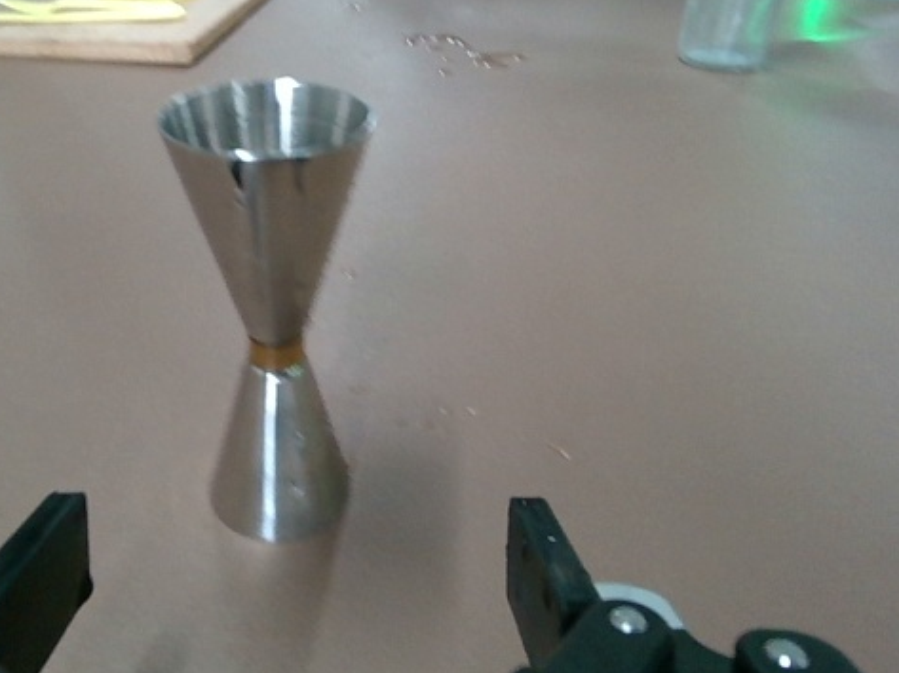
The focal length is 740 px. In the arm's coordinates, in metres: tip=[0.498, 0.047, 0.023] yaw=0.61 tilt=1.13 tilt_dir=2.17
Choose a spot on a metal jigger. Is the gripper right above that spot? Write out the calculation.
Metal jigger: pixel (249, 194)
Spot straight below the gripper: (305, 607)
Gap right in the image ≈ -0.009 m
Gap up in the image ≈ 0.020 m
Image right, in the arm's axes = (cos(yaw), sin(yaw)) = (cos(0.61), sin(0.61)) = (0.820, 0.573)
Image up, in the arm's axes = (-sin(yaw), cos(yaw)) = (-0.573, 0.820)
Move = gap right × image right + gap up × image up = -0.009 × (0.820, 0.573) + 0.020 × (-0.573, 0.820) = (-0.019, 0.011) m
Target = tip + move = (0.498, 0.047) + (-0.019, 0.011) = (0.479, 0.058) m
Length of the move = √((-0.019)² + 0.011²) = 0.022 m
Lined up (within 0.02 m)? 0.022 ≥ 0.02, so no
